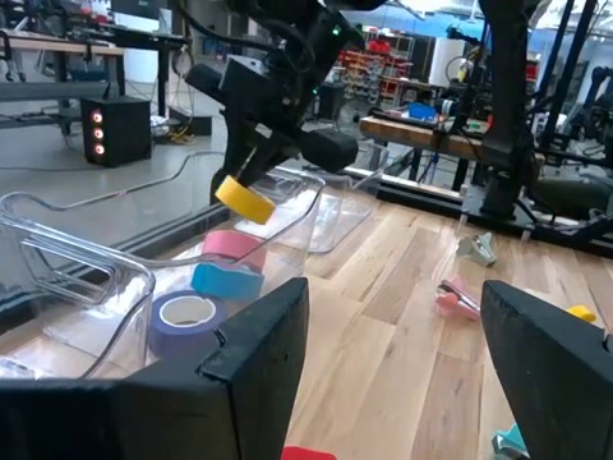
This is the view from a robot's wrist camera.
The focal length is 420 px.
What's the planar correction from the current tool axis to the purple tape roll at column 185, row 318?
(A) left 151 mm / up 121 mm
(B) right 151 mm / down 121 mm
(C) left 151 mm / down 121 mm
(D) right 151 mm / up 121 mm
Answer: C
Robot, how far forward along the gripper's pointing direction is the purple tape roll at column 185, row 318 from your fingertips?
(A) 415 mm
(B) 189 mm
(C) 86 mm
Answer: B
